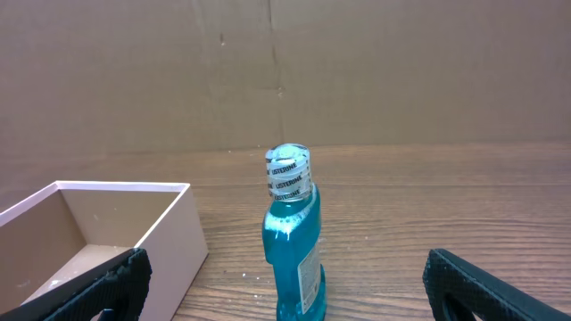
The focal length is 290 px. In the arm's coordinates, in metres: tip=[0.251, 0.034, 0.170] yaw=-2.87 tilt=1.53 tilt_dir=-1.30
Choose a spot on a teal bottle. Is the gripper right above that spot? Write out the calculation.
Teal bottle: pixel (292, 219)
Spot straight below the gripper: below the picture
Gap right in the picture ≈ 0.002 m
Gap up in the picture ≈ 0.088 m
Picture right, in the arm's axes = (cos(yaw), sin(yaw)) = (cos(-2.87), sin(-2.87)) = (-0.963, -0.268)
Picture up, in the arm's axes = (-sin(yaw), cos(yaw)) = (0.268, -0.963)
Move = gap right × picture right + gap up × picture up = 0.002 × (-0.963, -0.268) + 0.088 × (0.268, -0.963) = (0.022, -0.085) m
Target = tip + move = (0.251, 0.034) + (0.022, -0.085) = (0.273, -0.051) m
Distance to move = √(0.022² + (-0.085)²) = 0.088 m
Lined up (within 0.02 m)? 0.088 ≥ 0.02, so no
